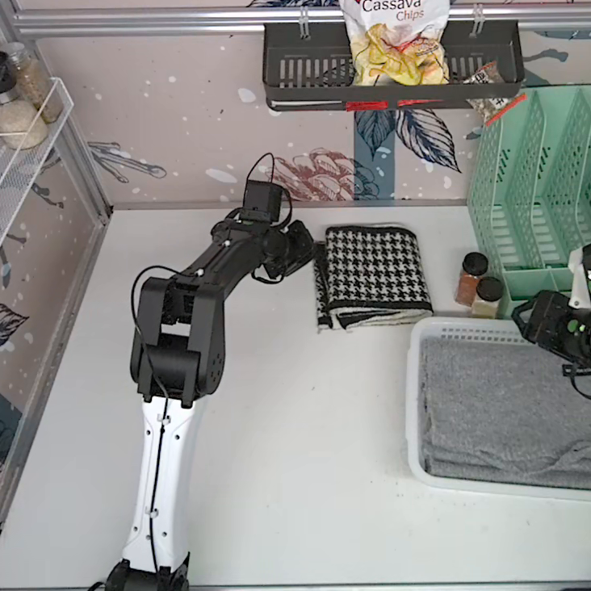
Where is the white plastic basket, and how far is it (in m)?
(417, 452), 0.805 m
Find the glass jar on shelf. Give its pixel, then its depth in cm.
(31, 77), 86.2 cm
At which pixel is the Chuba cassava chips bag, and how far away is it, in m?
(396, 29), 0.866 m
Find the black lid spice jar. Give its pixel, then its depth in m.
(20, 124), 0.845 m
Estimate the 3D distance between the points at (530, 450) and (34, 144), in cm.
84.1
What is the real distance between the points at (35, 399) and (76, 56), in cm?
59.9
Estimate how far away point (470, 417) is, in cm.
83.4
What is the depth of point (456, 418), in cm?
83.0
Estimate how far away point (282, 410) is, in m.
0.955
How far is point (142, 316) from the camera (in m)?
0.666
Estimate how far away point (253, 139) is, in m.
1.177
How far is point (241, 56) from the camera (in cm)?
102.7
